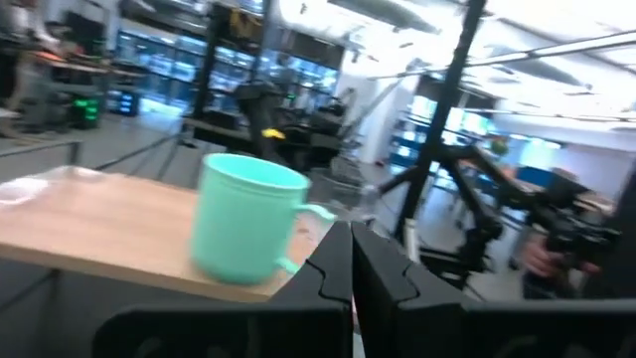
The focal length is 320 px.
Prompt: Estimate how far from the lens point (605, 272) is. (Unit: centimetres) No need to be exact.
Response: 56 cm.

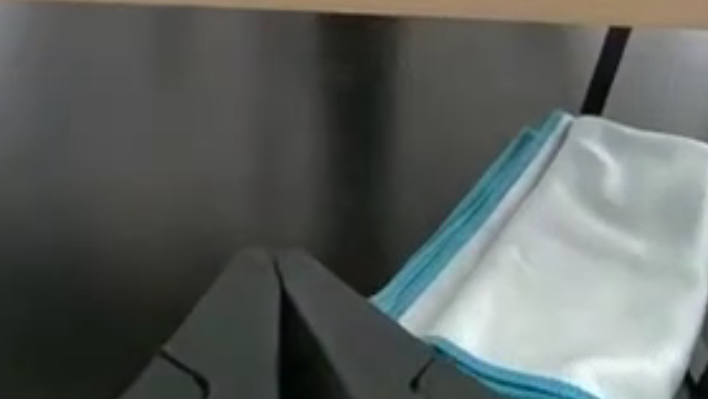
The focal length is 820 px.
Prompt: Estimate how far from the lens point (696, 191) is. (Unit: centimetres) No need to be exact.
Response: 38 cm.

